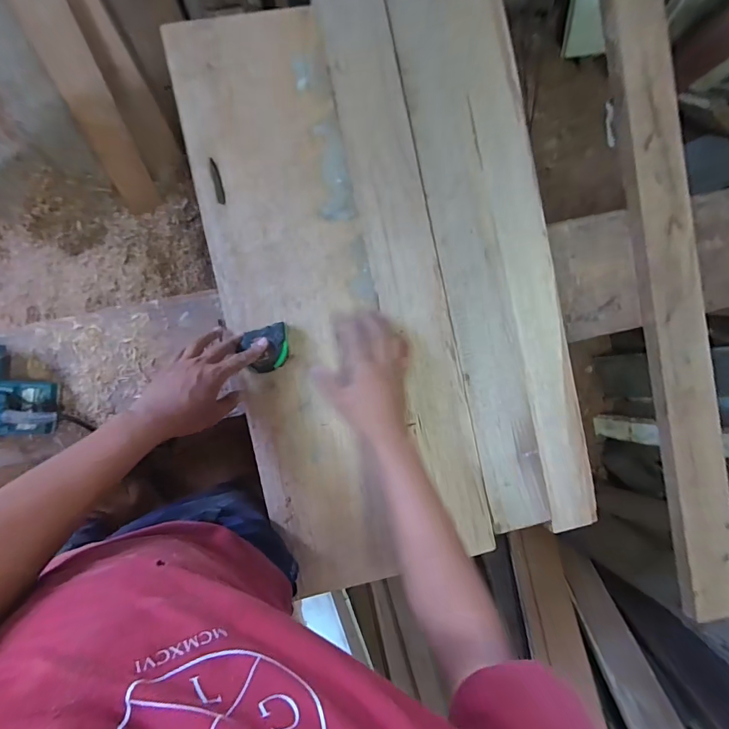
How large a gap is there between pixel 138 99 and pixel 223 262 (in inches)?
20.19

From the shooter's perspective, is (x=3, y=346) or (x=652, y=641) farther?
(x=652, y=641)

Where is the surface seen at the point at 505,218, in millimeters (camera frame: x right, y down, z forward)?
(217, -229, 647)

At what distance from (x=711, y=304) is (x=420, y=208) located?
0.533 meters

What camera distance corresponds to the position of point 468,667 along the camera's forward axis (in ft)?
1.351

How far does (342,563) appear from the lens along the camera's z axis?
0.619m

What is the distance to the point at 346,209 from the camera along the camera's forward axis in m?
0.614

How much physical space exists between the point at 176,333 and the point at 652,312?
0.773 meters

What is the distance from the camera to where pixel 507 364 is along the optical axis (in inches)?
25.82

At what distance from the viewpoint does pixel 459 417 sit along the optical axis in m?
0.643

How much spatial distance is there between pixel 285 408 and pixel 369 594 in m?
0.956

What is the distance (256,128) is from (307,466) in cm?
50.8

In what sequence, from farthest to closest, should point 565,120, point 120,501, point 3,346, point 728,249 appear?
point 565,120 > point 120,501 > point 728,249 > point 3,346

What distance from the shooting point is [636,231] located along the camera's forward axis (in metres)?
0.702

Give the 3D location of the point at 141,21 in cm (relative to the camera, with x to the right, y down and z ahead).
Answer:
(-40.3, -62.0, 70.0)

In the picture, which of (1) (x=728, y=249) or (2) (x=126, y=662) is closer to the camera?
(2) (x=126, y=662)

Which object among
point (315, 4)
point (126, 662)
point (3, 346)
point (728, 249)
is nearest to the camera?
point (126, 662)

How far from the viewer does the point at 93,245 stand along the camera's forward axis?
90.7cm

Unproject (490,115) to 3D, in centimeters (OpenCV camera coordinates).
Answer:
(19.5, -39.1, 64.5)

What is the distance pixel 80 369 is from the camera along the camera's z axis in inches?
23.26

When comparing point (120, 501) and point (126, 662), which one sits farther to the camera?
point (120, 501)

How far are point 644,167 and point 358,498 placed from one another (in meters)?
0.704

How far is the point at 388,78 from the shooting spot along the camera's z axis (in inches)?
24.38
